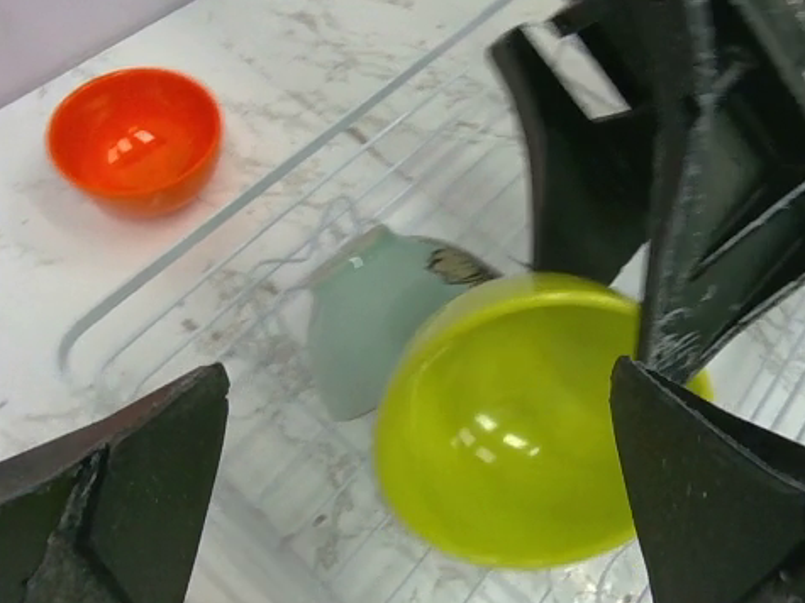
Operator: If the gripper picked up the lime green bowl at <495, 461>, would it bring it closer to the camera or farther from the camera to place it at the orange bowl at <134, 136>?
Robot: Farther.
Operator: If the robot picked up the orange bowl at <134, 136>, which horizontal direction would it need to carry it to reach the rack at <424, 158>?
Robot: Right.
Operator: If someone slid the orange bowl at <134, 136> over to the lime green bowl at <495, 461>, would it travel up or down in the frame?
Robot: Down.
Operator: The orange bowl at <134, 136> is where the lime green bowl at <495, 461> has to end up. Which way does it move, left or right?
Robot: Left.
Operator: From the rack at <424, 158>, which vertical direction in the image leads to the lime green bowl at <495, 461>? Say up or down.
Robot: Down.
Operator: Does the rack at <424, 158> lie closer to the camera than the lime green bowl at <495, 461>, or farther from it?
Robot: Farther.
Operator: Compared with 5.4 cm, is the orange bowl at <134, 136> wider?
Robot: Yep.
